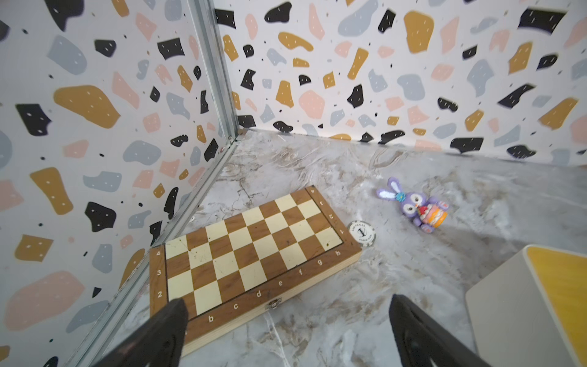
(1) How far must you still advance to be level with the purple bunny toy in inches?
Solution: Approx. 8 in
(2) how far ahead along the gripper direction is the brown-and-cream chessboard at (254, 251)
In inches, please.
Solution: Approx. 5 in
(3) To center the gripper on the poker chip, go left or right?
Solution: Right
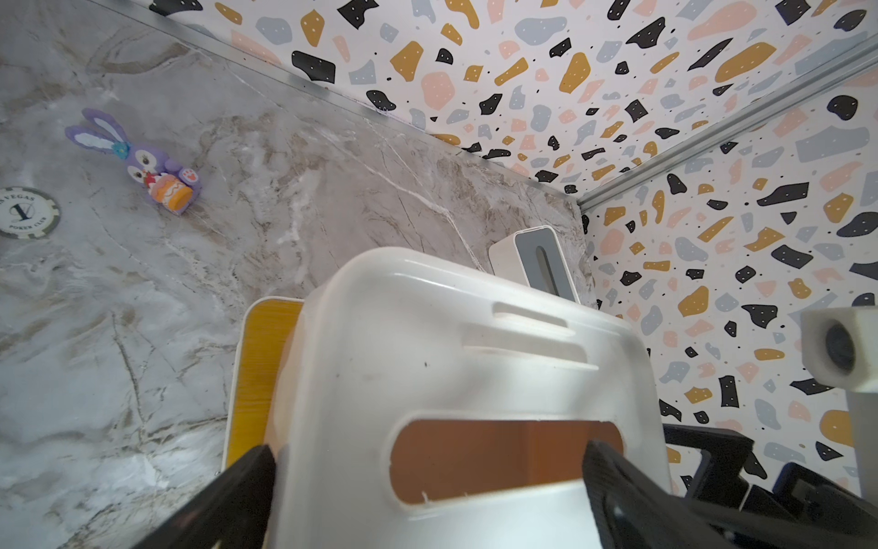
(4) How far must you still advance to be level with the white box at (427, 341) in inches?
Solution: Approx. 1 in
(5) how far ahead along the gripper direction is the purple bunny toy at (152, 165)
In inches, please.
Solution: Approx. 9 in
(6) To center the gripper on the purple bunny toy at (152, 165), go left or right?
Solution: Left
